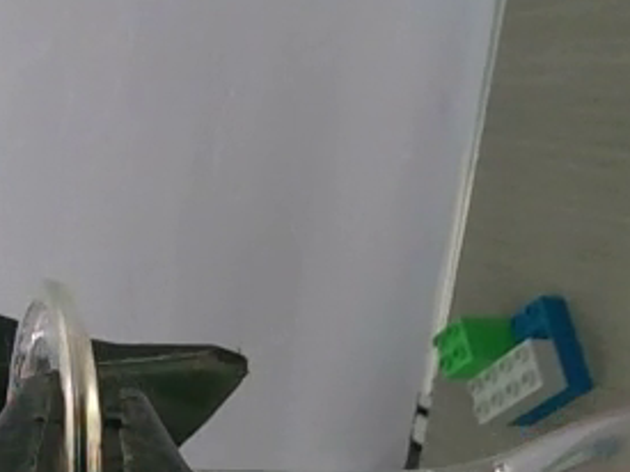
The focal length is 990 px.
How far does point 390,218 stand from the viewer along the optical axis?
0.85m

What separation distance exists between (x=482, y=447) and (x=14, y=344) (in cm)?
48.6

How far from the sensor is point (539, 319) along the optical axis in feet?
2.18

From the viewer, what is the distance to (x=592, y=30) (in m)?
0.69

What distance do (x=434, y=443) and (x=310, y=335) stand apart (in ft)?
0.42

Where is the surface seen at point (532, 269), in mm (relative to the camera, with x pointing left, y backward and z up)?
(-140, -709, -23)

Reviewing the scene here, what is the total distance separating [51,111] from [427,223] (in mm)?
333

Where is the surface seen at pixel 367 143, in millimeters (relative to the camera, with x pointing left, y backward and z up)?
(-38, -830, 74)

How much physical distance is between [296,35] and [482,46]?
0.481 ft

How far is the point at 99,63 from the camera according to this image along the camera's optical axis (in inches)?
28.32

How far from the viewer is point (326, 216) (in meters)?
0.82

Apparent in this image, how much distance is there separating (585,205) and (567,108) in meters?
0.07

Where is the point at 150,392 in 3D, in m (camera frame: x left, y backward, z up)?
(0.051, -0.302, -0.049)

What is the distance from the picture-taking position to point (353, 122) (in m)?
0.82

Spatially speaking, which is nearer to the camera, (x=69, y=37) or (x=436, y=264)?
(x=69, y=37)

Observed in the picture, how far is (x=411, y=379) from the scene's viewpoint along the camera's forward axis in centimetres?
88.1

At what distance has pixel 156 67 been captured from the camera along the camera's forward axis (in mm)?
740

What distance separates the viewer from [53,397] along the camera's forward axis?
125 millimetres

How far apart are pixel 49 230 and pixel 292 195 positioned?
7.82 inches
